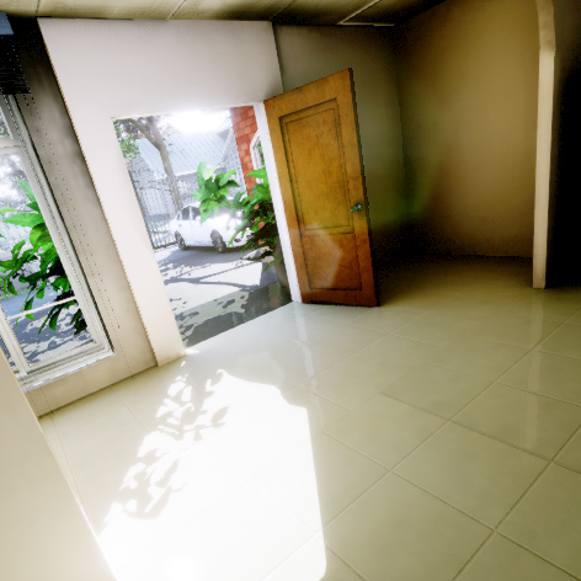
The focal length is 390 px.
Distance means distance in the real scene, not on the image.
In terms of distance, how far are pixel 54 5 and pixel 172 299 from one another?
5.10 metres

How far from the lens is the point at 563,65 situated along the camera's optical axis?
3.26m

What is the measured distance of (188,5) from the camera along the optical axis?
10.7 ft

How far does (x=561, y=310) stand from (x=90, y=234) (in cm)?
382

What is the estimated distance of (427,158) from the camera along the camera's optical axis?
521 cm

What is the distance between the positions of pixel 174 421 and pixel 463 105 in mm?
4526

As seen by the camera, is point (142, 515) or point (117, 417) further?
point (117, 417)

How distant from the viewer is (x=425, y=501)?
166cm

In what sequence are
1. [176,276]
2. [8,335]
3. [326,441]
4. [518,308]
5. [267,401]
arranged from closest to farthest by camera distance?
[326,441]
[267,401]
[8,335]
[518,308]
[176,276]

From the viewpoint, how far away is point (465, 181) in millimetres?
4919

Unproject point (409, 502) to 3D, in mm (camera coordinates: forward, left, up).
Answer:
(1666, -521, -941)

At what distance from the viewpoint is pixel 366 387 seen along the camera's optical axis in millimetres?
2625

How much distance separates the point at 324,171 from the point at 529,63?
2.26 m

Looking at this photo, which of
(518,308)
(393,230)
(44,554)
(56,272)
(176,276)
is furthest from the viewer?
(176,276)

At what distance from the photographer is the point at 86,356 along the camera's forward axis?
3.24 meters

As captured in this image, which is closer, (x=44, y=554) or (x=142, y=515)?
(x=44, y=554)

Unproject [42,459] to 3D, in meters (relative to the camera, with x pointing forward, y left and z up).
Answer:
(1.28, 0.86, -0.59)

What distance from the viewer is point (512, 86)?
4279mm

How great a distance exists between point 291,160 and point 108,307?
224cm

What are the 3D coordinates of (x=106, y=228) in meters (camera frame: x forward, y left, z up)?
(3.29, 1.53, 0.50)

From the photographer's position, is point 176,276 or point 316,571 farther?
point 176,276

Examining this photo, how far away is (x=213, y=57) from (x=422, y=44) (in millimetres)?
2593

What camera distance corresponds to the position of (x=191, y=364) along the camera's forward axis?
3514mm
